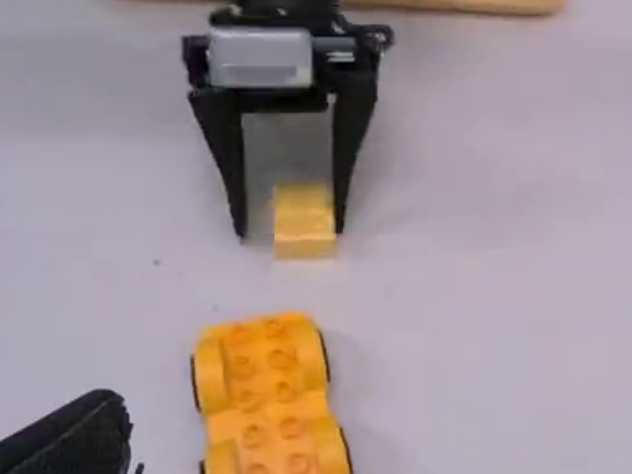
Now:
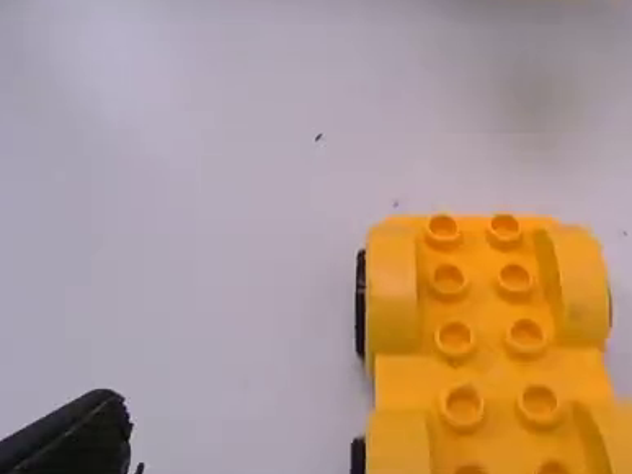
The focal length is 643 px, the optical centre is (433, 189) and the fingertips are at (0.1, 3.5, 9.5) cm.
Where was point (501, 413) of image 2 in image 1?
[271, 433]
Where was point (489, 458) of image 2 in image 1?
[265, 457]
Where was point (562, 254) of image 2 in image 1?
[298, 344]
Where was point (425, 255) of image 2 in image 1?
[228, 352]
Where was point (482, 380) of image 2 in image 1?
[261, 418]
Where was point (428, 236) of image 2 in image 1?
[229, 340]
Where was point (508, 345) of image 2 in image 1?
[274, 397]
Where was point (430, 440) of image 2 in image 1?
[237, 454]
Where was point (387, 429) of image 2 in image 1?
[216, 452]
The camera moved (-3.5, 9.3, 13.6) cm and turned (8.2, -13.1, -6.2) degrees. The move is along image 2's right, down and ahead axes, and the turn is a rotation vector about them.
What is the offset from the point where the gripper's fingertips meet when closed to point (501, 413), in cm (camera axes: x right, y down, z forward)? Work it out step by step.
Match in image 1: (271, 433)
Lens distortion: small
With the camera's turn undone = (271, 433) rotated by (-8.2, 13.1, 6.2) degrees = (385, 522)
Shift in x = 385 - 501 = -116 px
Pixels from centre = 385 - 433 = -48 px
Depth = (focal length × move right - pixels from centre × move ahead) / shift = (643 × (-3.5) - (-48) × 13.6) / (-116) = (-2250.5 - (-652.8)) / (-116) = -1597.7 / (-116) = 13.8 cm
Right of the camera = (x - centre x) × depth / focal length = (501 - 433) × 13.8 / 643 = 1.5 cm
Down from the camera = (y - centre y) × depth / focal length = (413 - 189) × 13.8 / 643 = 4.8 cm
Offset = (right, down, depth) - fingertips = (1.5, 4.8, 13.8) - (0.1, 3.5, 9.5) = (1.4, 1.3, 4.3) cm
Between the fingers? no
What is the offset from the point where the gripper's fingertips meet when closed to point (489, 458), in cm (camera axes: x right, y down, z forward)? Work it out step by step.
Match in image 1: (265, 457)
Lens distortion: small
With the camera's turn undone = (265, 457) rotated by (-8.2, 13.1, 6.2) degrees = (376, 546)
Shift in x = 376 - 489 = -113 px
Pixels from centre = 376 - 433 = -57 px
Depth = (focal length × move right - pixels from centre × move ahead) / shift = (643 × (-3.5) - (-57) × 13.6) / (-113) = (-2250.5 - (-775.2)) / (-113) = -1475.3 / (-113) = 13.1 cm
Right of the camera = (x - centre x) × depth / focal length = (489 - 433) × 13.1 / 643 = 1.1 cm
Down from the camera = (y - centre y) × depth / focal length = (458 - 189) × 13.1 / 643 = 5.5 cm
Offset = (right, down, depth) - fingertips = (1.1, 5.5, 13.1) - (0.1, 3.5, 9.5) = (1.0, 2.0, 3.6) cm
Between the fingers? no
